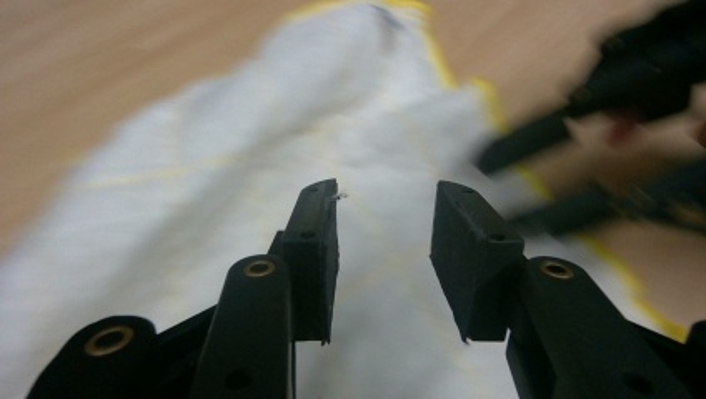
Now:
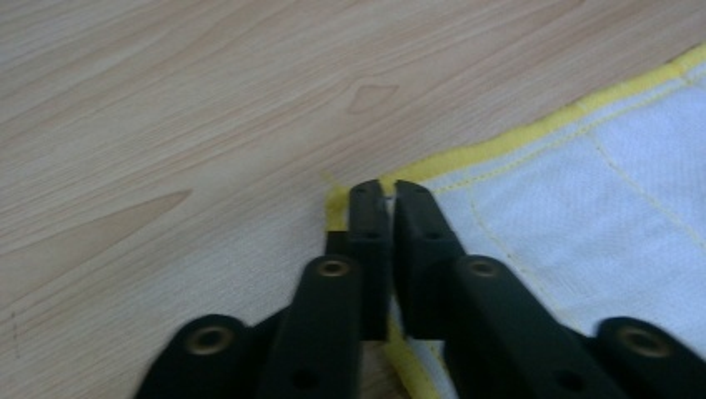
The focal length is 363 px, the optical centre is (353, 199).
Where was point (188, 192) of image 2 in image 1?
out of view
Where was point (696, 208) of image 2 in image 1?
[168, 148]
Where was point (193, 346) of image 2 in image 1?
on the gripper
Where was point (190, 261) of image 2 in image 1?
out of view
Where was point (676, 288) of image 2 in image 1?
[145, 189]
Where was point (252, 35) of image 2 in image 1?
out of view
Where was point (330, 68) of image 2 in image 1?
out of view
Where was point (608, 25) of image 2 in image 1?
[147, 63]
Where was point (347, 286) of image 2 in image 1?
on the gripper
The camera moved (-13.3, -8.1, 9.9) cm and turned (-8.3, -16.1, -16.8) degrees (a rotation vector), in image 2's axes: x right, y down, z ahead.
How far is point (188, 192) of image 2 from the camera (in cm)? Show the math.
Same point in image 1: out of view, so can't triangulate
Depth by eye ≈ 12.6 cm
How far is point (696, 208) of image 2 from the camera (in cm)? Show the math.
Same point in image 1: (168, 148)
Lens distortion: small
Corrected for the turn = (168, 148) rotated by (8.3, 16.1, 16.8) degrees = (305, 65)
Shift in x = 305 − 696 = -391 px
Pixels from centre = 305 − 353 = -48 px
Depth = (focal length × move right − pixels from centre × move ahead) / shift = (363 × (-13.3) − (-48) × 9.9) / (-391) = (-4827.9 − (-475.2)) / (-391) = -4352.7 / (-391) = 11.1 cm
